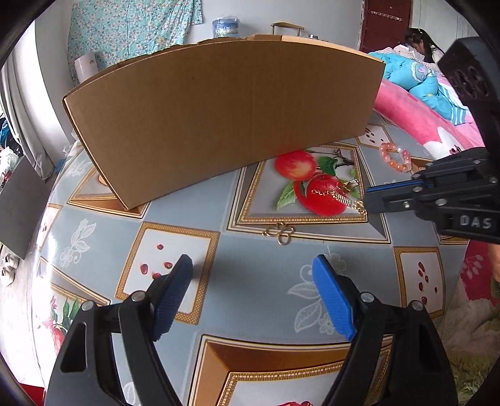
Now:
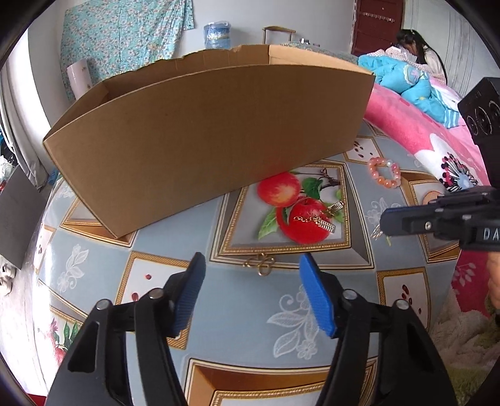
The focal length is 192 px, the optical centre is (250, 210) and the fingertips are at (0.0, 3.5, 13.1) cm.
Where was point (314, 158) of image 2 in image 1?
[328, 139]
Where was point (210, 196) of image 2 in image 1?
[227, 168]
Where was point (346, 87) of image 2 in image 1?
[358, 73]
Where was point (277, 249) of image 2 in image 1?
[296, 219]
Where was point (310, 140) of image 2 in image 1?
[325, 120]
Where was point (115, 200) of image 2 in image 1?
[130, 165]
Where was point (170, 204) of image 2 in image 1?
[186, 174]
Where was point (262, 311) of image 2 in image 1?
[281, 282]
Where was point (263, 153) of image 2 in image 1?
[281, 127]
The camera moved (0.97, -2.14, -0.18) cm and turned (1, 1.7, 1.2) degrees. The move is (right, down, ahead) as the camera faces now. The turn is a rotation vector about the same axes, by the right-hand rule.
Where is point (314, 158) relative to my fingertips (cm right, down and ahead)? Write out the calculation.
Match in image 1: (328, 139)
Lens distortion: too large to triangulate
Estimated depth ≈ 20.3 cm
Right of the camera ≈ 7.2 cm
Down from the camera ≈ -5.8 cm
Offset = (right, down, depth) - fingertips = (7.2, -5.8, 20.3) - (0.0, 3.5, 13.1) = (7.2, -9.3, 7.2) cm
Between the fingers? no
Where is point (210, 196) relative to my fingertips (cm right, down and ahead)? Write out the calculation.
Match in image 1: (227, 168)
Lens distortion: small
Without the rotation = (227, 168) rotated by (-1, -1.7, -1.2) degrees = (220, 172)
Shift in y = 172 - 196 = -24 px
Pixels from centre = 172 - 210 = -38 px
Depth = (focal length × move down - pixels from centre × move ahead) / shift = (192 × (-2.14) - (-38) × (-0.18)) / (-24) = (-410.88 - 6.84) / (-24) = -417.72 / (-24) = 17.4 cm
Right of the camera = (x - centre x) × depth / focal length = (210 - 250) × 17.4 / 192 = -3.6 cm
Down from the camera = (y - centre y) × depth / focal length = (196 - 210) × 17.4 / 192 = -1.3 cm
Offset = (right, down, depth) - fingertips = (-3.6, -1.3, 17.4) - (0.0, 3.5, 13.1) = (-3.6, -4.8, 4.3) cm
Between the fingers? no
